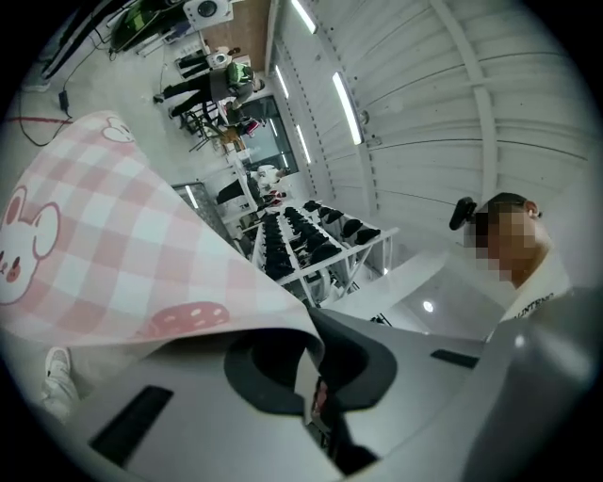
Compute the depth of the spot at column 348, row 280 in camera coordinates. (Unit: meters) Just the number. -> 1.34
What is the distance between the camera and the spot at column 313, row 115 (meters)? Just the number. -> 3.03
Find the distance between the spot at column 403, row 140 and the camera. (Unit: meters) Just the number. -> 1.43
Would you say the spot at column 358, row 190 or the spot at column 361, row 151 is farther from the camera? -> spot at column 358, row 190
